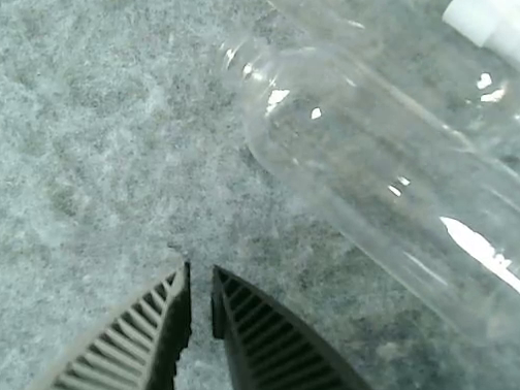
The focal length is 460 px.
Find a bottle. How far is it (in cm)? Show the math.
Position in the image: (466, 235)
Endpoints: (346, 235), (435, 118)
Size in the image = sqrt((435 - 346)**2 + (235 - 118)**2) = 147 px
True size ~ 4.7 cm
Distance = focal length * true size / size in the image = 460 * 4.7 / 147 = 14.7 cm
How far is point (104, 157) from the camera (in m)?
0.16
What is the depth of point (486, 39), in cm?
15.0
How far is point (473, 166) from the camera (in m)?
0.14
